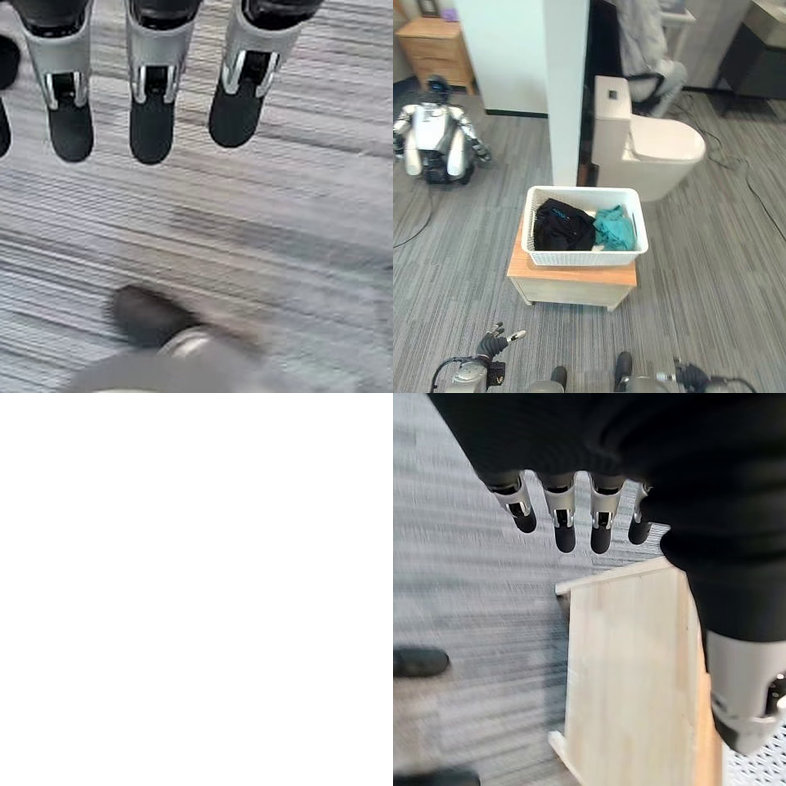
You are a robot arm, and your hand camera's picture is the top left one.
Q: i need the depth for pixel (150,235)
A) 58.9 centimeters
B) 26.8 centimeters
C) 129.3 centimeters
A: A) 58.9 centimeters
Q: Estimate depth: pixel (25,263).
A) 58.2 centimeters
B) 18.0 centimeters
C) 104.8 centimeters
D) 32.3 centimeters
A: A) 58.2 centimeters
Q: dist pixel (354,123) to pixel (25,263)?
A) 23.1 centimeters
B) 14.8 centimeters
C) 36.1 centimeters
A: C) 36.1 centimeters
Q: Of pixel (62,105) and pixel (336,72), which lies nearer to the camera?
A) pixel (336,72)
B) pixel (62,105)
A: B) pixel (62,105)
